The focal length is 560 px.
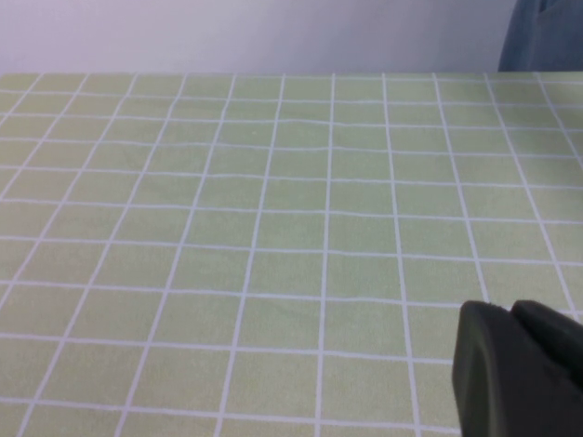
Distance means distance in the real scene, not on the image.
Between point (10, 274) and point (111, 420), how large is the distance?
0.170 metres

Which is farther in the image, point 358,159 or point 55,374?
point 358,159

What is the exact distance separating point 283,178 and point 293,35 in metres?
0.344

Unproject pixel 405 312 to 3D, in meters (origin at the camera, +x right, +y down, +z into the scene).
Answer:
(0.082, 0.067, 0.402)

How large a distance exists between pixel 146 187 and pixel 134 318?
0.157 meters

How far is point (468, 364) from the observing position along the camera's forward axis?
0.105m

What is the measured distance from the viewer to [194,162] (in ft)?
1.809

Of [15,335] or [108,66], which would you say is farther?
[108,66]

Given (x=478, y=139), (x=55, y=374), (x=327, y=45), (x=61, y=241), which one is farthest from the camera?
(x=327, y=45)

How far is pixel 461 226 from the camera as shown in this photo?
46.5 cm

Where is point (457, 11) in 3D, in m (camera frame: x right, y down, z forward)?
(0.224, -0.279, 0.768)

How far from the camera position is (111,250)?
1.513 ft

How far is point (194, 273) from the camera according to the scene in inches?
17.23

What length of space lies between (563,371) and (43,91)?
71.9 cm

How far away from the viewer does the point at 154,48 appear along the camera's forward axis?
2.626 ft

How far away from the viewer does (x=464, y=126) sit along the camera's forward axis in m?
0.573

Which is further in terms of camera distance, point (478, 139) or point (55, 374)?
point (478, 139)

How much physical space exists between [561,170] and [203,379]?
1.201 ft

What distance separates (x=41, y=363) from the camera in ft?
1.252

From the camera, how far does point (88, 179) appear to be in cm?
54.0

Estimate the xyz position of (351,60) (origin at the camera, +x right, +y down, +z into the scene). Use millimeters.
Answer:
(86, -226, 811)

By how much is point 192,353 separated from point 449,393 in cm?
17.0

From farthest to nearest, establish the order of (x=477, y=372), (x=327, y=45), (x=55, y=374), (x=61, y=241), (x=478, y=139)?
(x=327, y=45), (x=478, y=139), (x=61, y=241), (x=55, y=374), (x=477, y=372)
